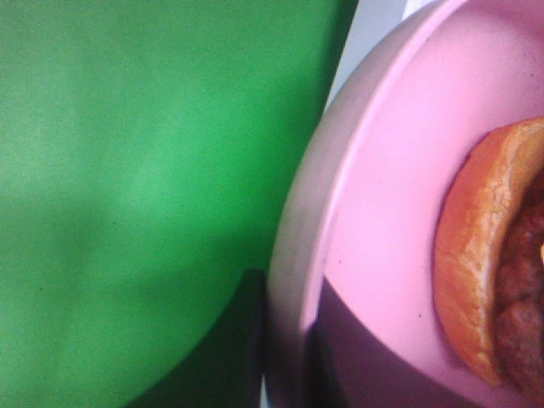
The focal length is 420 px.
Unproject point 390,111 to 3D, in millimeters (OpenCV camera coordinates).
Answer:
(34, -22, 124)

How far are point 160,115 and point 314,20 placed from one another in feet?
0.255

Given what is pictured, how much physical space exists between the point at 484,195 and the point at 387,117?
1.71 inches

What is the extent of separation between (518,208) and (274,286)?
3.51 inches

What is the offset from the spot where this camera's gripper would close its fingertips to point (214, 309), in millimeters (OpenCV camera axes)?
(-23, 18, 51)

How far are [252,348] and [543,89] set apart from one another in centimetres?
14.3

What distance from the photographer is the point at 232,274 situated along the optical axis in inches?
6.87

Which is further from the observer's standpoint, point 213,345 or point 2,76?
point 2,76

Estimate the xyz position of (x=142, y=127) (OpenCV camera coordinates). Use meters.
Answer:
(-0.044, -0.021, 0.146)

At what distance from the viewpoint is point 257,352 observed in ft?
0.263

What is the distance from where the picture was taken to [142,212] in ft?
0.493

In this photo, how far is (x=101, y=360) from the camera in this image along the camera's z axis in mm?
148

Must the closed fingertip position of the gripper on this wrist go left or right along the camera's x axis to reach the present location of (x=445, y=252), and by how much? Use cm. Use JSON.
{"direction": "right", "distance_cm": 5.9}

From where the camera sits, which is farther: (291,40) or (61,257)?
(291,40)

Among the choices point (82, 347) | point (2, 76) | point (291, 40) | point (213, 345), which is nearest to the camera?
point (213, 345)

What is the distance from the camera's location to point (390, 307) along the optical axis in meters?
0.139

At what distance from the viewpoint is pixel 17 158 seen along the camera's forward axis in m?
0.125

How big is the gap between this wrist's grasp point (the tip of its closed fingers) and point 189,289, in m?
0.055

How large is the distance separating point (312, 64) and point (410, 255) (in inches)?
3.52

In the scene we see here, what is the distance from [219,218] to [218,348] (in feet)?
0.310

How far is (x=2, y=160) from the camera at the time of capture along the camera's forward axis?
0.123 metres

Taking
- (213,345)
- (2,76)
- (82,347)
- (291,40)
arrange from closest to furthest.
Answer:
1. (213,345)
2. (2,76)
3. (82,347)
4. (291,40)

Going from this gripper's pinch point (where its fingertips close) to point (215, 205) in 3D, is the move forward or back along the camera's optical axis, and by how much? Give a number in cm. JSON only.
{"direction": "forward", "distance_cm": 4.6}

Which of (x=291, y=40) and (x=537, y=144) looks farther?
(x=291, y=40)

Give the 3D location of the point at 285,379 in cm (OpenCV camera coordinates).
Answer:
(0.3, 3.9, 8.8)

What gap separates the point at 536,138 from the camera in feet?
0.458

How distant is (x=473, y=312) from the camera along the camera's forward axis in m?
0.137
